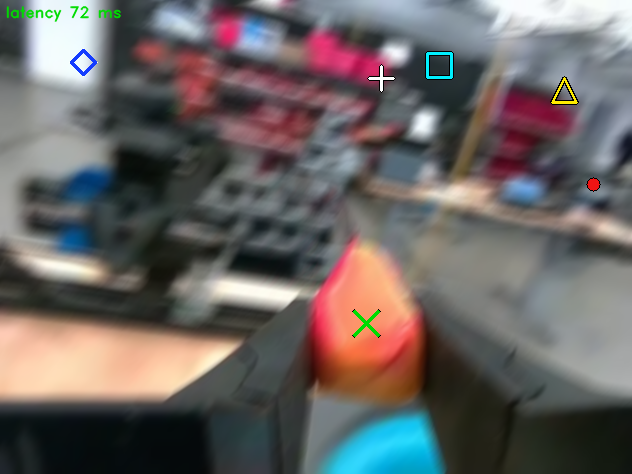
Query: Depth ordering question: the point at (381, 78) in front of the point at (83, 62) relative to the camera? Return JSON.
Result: {"value": true}
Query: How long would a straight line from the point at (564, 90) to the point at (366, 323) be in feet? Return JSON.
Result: {"value_ft": 18.6}
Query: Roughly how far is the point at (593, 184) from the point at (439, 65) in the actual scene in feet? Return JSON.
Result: {"value_ft": 7.0}
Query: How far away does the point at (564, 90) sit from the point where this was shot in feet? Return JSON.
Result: {"value_ft": 15.6}
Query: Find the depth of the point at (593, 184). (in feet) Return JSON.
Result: {"value_ft": 15.0}
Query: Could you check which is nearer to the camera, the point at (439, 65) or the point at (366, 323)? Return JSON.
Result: {"value": "point at (366, 323)"}
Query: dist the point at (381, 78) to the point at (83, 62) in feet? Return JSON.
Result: {"value_ft": 12.4}
